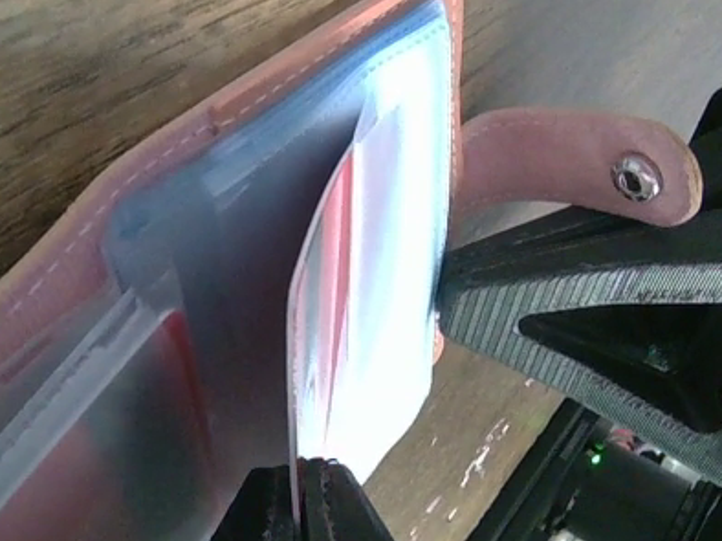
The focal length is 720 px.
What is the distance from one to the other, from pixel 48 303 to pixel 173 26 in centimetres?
3.4

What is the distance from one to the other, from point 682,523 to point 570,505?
0.194 ft

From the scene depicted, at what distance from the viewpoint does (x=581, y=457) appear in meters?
0.439

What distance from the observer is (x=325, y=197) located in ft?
0.340

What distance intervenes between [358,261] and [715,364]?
0.087 m

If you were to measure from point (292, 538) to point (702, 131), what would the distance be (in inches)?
5.89

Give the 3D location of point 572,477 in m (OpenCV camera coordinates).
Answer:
(0.123, 0.121, 0.435)

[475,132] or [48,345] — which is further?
[475,132]

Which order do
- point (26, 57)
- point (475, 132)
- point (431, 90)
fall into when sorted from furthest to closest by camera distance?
point (475, 132) > point (431, 90) > point (26, 57)

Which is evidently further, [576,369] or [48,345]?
[576,369]

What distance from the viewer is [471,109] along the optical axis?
0.153 metres

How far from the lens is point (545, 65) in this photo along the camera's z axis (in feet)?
0.577

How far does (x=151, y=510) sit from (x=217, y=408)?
0.017 metres

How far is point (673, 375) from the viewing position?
0.169m

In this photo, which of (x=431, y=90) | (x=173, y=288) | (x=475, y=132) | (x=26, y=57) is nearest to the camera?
(x=26, y=57)

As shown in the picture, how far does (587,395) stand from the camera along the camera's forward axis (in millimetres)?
162

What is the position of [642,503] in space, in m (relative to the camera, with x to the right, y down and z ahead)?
(0.157, 0.131, 0.423)

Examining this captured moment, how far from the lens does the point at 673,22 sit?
262 mm

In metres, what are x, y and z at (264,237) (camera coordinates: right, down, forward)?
(-0.013, -0.005, 0.098)

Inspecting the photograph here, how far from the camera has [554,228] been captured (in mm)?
148

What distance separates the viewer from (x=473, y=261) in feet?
0.494

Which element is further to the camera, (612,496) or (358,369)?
(612,496)
